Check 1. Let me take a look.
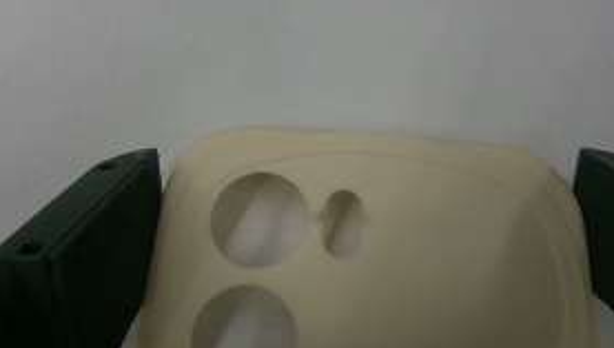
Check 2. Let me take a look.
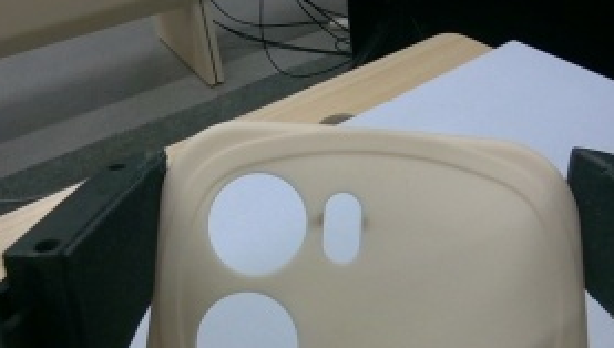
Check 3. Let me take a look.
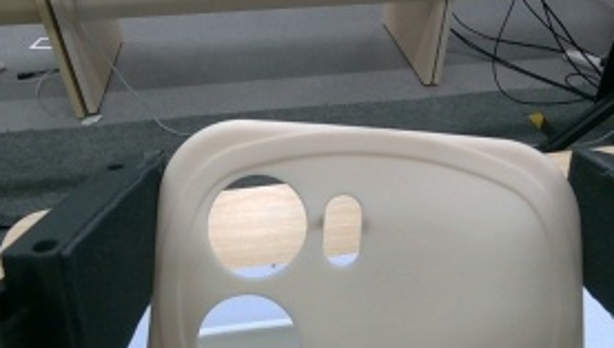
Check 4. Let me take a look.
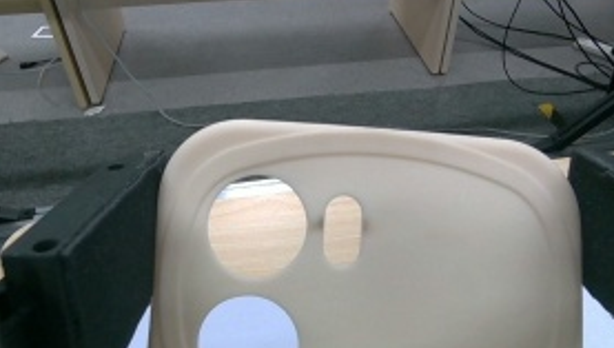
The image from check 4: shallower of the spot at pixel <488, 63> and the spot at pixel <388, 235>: The spot at pixel <388, 235>
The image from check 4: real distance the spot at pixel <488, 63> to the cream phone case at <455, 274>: 180.7 cm
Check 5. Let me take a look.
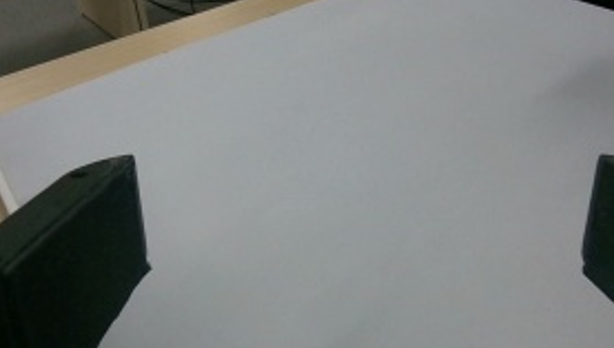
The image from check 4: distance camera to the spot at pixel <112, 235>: 7.5 cm
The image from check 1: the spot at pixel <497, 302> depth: 8.3 cm
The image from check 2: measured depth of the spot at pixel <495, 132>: 43.1 cm
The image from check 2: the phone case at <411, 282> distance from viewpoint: 8.7 cm
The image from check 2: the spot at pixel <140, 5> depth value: 150.7 cm
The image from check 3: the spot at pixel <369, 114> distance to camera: 159.4 cm
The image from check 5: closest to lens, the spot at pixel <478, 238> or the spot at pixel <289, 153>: The spot at pixel <478, 238>
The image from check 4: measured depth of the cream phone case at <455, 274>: 8.9 cm
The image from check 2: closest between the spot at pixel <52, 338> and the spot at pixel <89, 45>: The spot at pixel <52, 338>
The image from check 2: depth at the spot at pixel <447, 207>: 8.7 cm
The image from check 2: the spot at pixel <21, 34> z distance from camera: 138.9 cm
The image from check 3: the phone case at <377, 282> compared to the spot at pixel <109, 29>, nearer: The phone case at <377, 282>
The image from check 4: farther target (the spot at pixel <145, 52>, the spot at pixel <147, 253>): The spot at pixel <145, 52>
